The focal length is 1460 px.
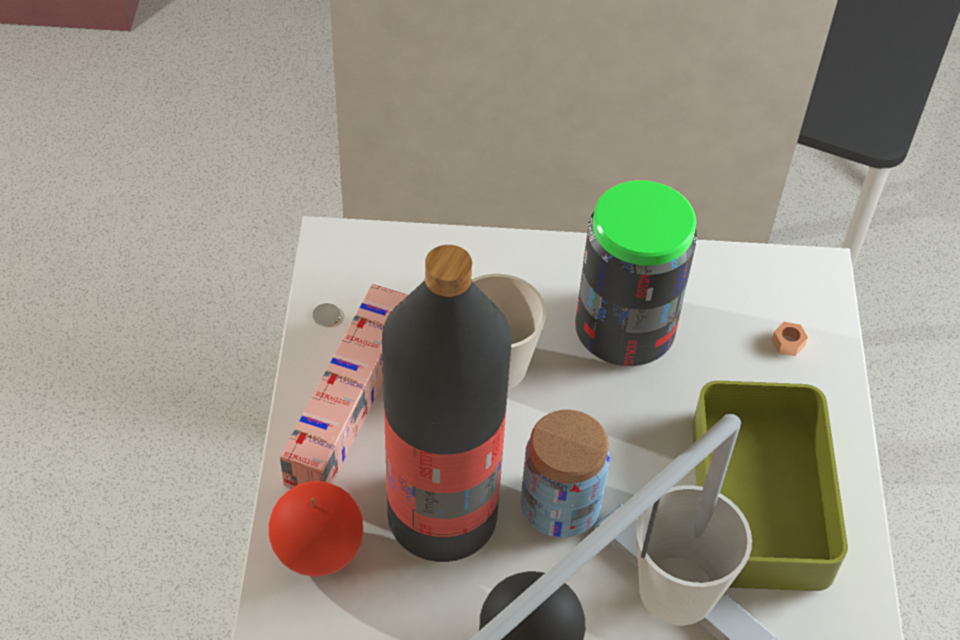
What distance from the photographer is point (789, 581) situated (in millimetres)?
1128

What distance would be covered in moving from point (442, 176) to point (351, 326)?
56.0 cm

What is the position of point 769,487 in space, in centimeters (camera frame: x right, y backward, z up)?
(23.6, -119.2, -13.7)

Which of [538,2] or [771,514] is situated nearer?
[771,514]

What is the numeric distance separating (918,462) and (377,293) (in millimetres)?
1326

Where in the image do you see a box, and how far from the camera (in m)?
(341, 396), 1.185 m

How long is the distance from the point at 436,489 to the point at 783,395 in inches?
12.96

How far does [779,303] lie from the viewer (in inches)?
51.79

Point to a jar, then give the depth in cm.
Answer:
(564,473), 108.7 cm

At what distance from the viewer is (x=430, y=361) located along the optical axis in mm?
953

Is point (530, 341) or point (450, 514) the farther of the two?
point (530, 341)

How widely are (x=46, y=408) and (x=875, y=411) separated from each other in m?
1.322

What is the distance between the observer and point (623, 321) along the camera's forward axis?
1.212 meters

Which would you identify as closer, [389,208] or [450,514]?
[450,514]

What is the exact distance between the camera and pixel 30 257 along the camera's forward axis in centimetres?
249.6

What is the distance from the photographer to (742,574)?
1.121m

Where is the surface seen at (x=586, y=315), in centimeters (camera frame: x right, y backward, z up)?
(9.0, -124.1, 0.4)

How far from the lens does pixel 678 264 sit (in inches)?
45.99

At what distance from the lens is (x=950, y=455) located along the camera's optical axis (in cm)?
230.8
